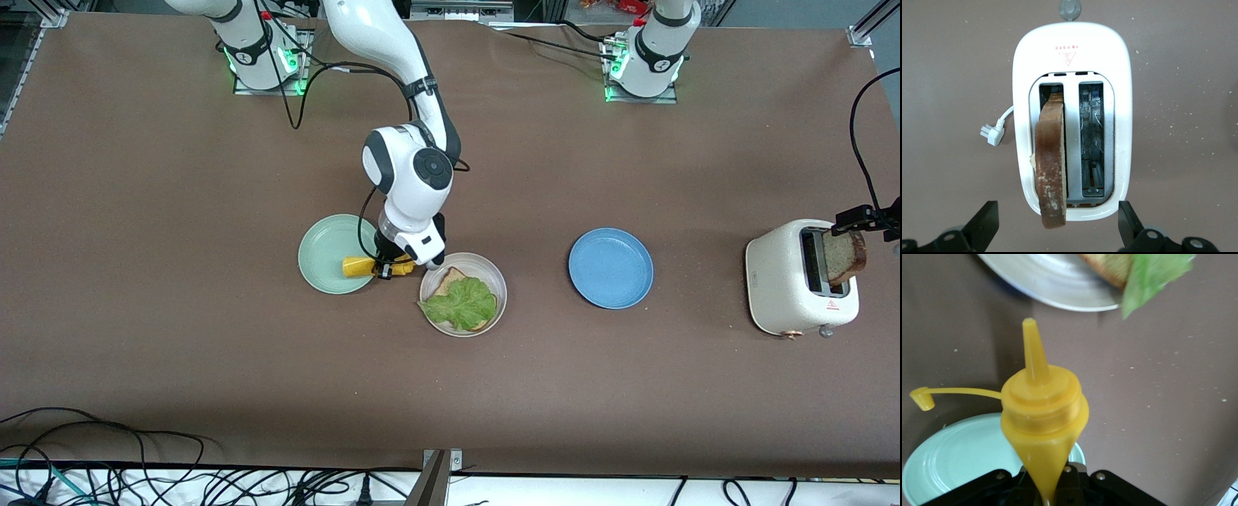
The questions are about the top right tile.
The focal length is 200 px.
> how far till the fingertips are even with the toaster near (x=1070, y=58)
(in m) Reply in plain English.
To be level with the toaster near (x=1070, y=58), the gripper must still advance 0.051 m.
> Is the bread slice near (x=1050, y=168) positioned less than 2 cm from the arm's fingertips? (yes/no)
No.
